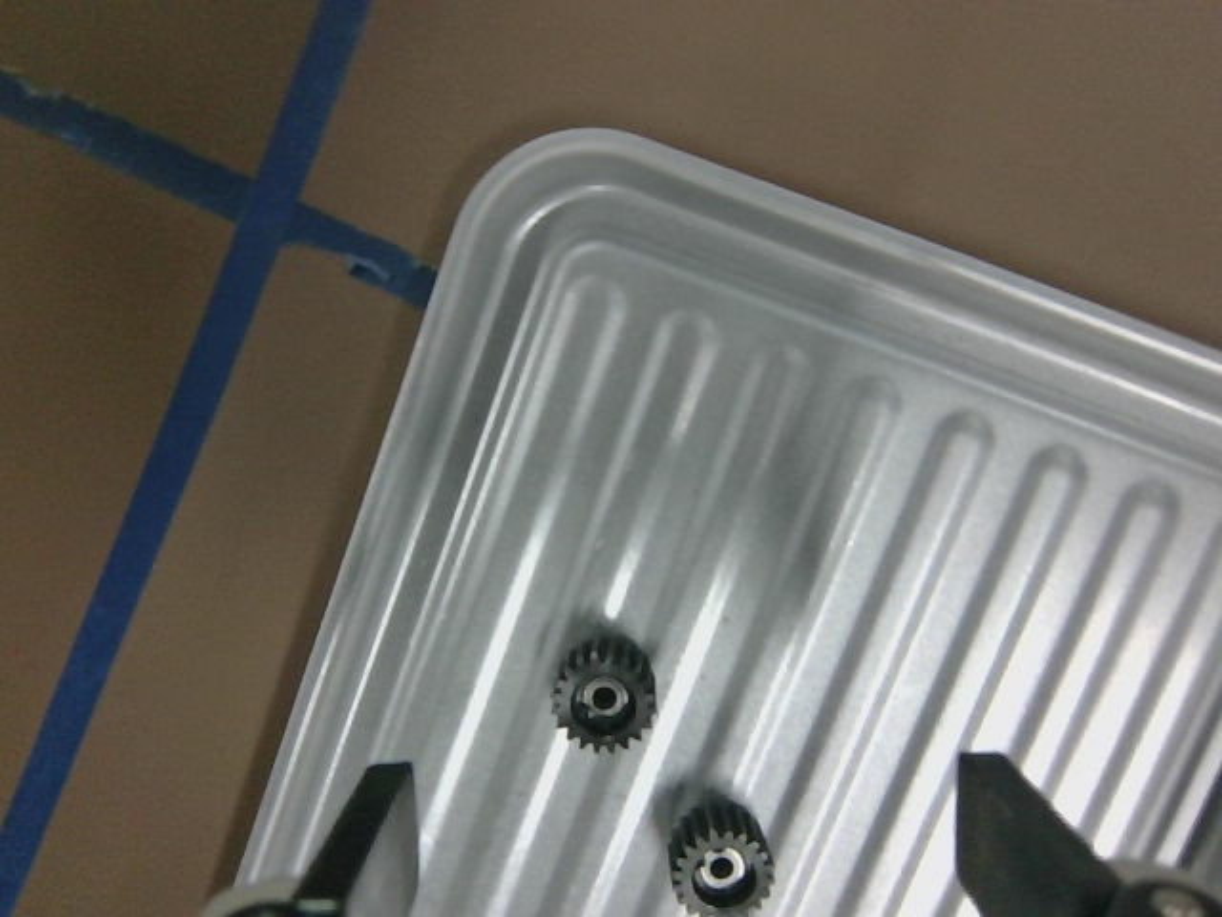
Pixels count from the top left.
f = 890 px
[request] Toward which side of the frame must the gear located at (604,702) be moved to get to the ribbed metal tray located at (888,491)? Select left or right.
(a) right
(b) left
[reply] a
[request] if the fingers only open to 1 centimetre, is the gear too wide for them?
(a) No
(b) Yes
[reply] b
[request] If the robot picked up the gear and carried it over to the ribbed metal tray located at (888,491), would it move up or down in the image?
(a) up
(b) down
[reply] a
